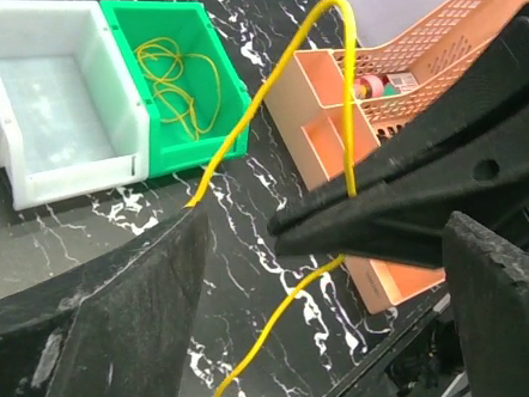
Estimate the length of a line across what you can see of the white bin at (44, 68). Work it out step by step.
Actual size: about 18.5 cm
Opposite edges: (31, 0), (77, 194)
Size in the image = sqrt((77 - 31)^2 + (194 - 0)^2) = 199 px
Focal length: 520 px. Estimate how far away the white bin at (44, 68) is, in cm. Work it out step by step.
Distance = focal length * actual size / size in the image = 520 * 18.5 / 199 = 48.3 cm
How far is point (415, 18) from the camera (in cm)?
86.2
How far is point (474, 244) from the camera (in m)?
0.119
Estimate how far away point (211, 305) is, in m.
0.517
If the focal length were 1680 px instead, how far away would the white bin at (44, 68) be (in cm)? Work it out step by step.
Distance = focal length * actual size / size in the image = 1680 * 18.5 / 199 = 156.2 cm
